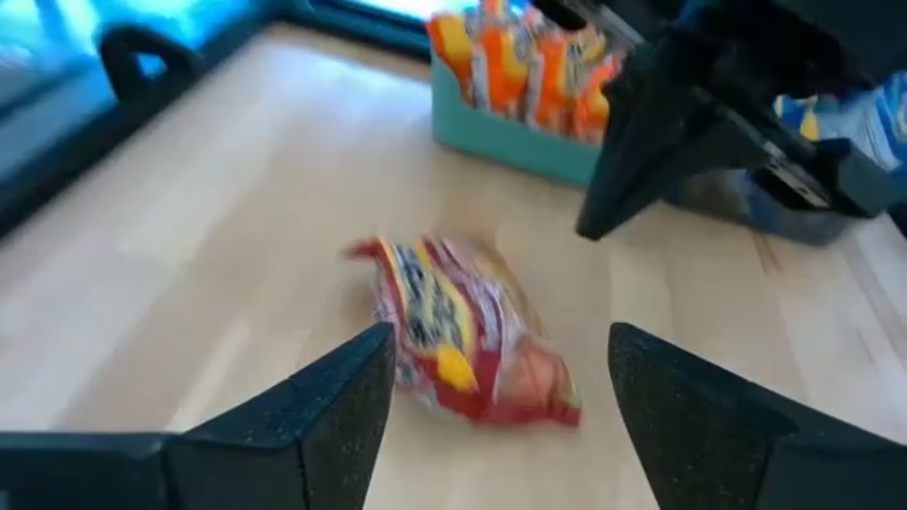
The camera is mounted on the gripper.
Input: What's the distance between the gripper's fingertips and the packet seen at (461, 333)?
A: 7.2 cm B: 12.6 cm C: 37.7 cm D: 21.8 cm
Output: B
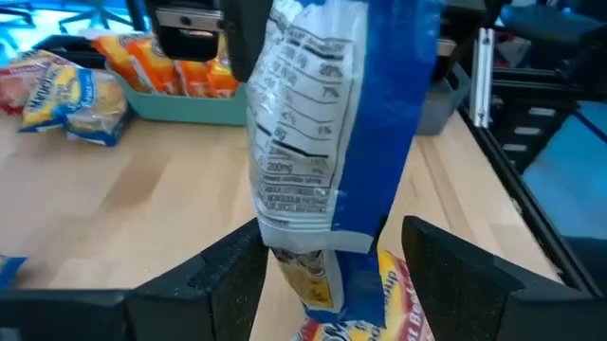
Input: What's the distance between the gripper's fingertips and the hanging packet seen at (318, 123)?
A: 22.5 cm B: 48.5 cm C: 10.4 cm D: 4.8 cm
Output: D
